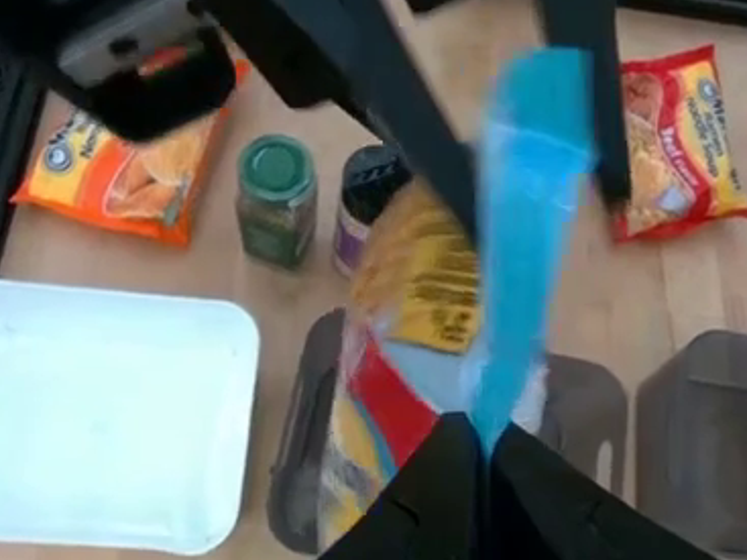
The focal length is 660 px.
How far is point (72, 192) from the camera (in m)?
0.443
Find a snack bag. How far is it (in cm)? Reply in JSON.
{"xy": [686, 192], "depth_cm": 49.7}
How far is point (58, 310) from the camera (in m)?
0.383
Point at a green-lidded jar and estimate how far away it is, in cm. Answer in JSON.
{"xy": [279, 180], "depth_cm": 37.6}
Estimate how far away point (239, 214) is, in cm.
40.9
